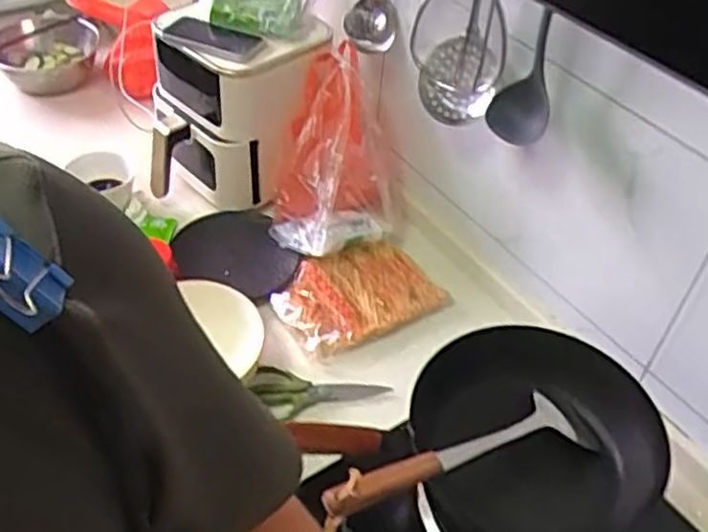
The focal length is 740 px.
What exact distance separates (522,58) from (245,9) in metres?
0.486

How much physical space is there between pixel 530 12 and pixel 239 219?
624 mm

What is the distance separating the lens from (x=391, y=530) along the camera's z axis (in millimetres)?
1073

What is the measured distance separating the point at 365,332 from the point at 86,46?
1.062m

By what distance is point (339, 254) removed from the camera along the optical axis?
123.4cm

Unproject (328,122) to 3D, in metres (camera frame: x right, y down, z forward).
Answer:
(-0.042, -0.239, 1.238)

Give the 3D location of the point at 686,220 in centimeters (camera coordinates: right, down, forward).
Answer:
(39.2, -5.4, 87.3)

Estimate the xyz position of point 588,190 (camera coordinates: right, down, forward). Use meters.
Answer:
(0.318, -0.102, 1.002)

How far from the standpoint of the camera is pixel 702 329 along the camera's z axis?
36.03 inches

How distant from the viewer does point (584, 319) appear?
1079mm

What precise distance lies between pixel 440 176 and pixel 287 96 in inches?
11.65

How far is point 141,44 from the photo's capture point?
5.055ft

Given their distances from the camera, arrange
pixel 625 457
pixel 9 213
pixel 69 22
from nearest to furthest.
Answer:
pixel 9 213
pixel 625 457
pixel 69 22

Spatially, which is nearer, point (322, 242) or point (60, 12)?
point (322, 242)

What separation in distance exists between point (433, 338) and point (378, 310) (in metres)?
0.097

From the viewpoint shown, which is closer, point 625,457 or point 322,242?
point 625,457

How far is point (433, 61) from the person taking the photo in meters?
1.043

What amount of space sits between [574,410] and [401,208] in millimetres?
564

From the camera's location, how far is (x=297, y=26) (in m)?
1.197

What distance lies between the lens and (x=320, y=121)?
124.4cm

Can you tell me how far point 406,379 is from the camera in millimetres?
1057

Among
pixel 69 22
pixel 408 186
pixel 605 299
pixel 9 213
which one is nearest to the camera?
pixel 9 213

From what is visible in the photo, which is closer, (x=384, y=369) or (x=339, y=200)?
(x=384, y=369)
